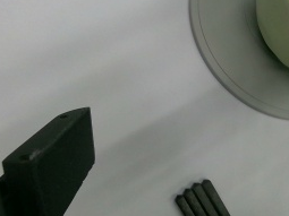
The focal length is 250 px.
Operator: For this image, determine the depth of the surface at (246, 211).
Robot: 15.6 centimeters
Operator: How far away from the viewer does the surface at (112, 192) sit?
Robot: 15.6 centimeters
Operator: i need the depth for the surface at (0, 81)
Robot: 16.3 centimeters
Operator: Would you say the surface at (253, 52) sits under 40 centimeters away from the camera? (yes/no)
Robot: yes
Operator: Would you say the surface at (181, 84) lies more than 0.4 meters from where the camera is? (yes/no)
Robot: no
